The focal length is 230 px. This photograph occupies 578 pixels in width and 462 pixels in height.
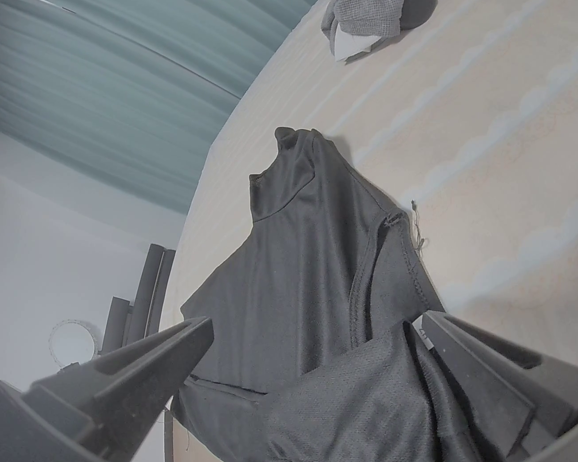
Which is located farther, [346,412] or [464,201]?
[346,412]

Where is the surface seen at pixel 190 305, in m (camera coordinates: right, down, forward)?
(-0.244, 0.187, 0.546)

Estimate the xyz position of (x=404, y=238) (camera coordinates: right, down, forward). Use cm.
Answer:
(8.0, 0.7, 14.9)

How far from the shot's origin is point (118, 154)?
179.2 cm

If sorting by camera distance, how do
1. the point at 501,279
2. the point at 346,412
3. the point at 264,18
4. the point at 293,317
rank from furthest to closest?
the point at 264,18 > the point at 293,317 > the point at 346,412 > the point at 501,279

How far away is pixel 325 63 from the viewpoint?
0.370m

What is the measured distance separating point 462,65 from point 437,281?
0.597 feet

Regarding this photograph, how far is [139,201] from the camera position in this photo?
2317 millimetres

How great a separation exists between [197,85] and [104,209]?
5.334 ft

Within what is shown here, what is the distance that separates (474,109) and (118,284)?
2.677 meters

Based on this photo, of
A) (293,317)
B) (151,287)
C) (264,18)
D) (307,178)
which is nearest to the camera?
(293,317)

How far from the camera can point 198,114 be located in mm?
1549

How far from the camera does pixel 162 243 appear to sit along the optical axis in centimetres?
238.7

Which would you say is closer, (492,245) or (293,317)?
(492,245)

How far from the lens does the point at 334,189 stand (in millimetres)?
209

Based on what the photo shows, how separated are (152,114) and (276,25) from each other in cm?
114.6

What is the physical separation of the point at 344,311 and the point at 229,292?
0.246 metres

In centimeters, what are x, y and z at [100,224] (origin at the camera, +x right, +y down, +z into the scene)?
(-190.0, -1.8, 198.3)

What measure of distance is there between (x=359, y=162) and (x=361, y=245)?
89 mm

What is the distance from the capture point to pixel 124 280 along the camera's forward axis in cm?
203.8

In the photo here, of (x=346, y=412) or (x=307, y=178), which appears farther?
(x=307, y=178)

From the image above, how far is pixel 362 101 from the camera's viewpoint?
9.44 inches

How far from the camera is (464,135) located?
127mm
